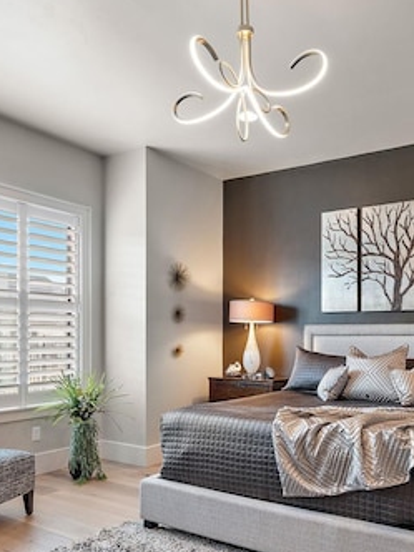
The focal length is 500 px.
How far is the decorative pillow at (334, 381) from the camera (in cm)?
373.2
